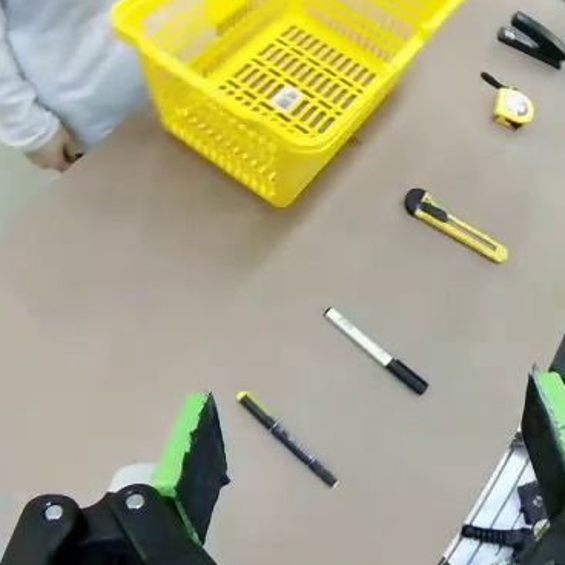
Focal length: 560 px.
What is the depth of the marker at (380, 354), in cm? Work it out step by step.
Physical size ≈ 13.6 cm
Opposite edges: (326, 310), (424, 390)
Size in pixels = sqrt((424 - 326)^2 + (390 - 310)^2) = 127 px
Distance from the camera = focal length * physical size / size in pixels = 560 * 13.6 / 127 = 60.0 cm
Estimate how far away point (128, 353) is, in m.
0.534
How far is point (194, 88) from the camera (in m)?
0.474
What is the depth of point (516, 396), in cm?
59.4
